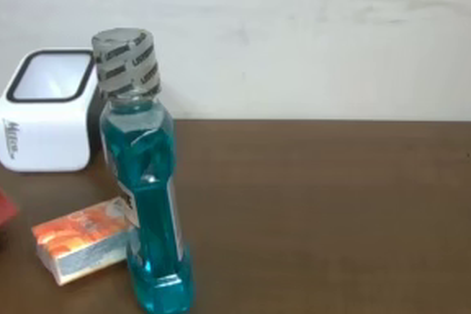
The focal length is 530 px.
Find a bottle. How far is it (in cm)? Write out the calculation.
Pixel: (136, 125)
Endpoints: (117, 177), (173, 168)
Apparent size = sqrt((173 - 117)**2 + (177 - 168)**2) = 57 px
Physical size ~ 3.0 cm
Depth = focal length * physical size / apparent size = 530 * 3.0 / 57 = 27.9 cm
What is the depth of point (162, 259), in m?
0.325
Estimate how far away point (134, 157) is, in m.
0.282
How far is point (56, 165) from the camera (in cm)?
50.7
